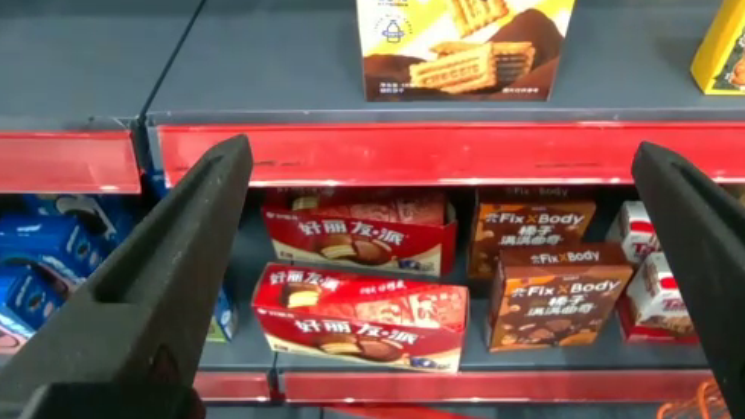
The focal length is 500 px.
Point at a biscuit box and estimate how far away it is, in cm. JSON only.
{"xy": [387, 322], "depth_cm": 50.7}
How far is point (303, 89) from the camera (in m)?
0.294
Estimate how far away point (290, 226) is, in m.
0.619
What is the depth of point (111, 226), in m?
0.621
